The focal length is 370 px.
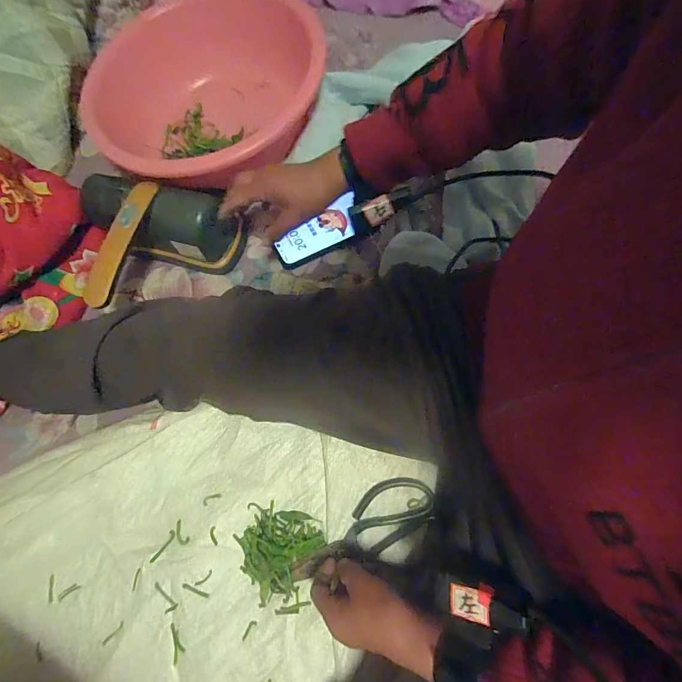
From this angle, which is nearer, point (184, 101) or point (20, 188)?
point (20, 188)

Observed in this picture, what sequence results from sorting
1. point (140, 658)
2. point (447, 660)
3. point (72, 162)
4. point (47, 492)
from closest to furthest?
point (447, 660) → point (140, 658) → point (47, 492) → point (72, 162)

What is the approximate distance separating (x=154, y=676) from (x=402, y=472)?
0.347m

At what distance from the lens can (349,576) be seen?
346 millimetres

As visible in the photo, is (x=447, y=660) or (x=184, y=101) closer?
(x=447, y=660)

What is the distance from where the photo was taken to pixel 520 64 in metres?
0.286

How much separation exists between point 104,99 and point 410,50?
47.9 cm

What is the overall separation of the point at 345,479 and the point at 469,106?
15.05 inches

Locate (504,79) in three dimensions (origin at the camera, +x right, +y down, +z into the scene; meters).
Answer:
(0.127, -0.201, 0.299)

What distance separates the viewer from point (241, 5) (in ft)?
1.936

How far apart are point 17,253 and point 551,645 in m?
0.666

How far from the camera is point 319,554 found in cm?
39.8

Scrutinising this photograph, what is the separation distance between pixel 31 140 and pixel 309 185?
0.510 m

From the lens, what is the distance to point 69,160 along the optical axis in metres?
0.628

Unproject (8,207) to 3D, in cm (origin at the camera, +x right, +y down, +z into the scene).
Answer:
(-39.3, -15.5, 44.8)

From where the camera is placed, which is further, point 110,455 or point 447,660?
point 110,455

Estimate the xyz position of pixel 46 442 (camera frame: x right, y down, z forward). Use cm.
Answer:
(-39.0, 13.7, 47.8)

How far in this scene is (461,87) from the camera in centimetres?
31.5

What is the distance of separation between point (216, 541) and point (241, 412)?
187mm

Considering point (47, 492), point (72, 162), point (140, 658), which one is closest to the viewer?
point (140, 658)

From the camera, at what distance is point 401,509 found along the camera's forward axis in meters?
0.407

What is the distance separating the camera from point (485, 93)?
0.309 metres

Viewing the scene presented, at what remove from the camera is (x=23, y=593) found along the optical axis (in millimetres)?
402
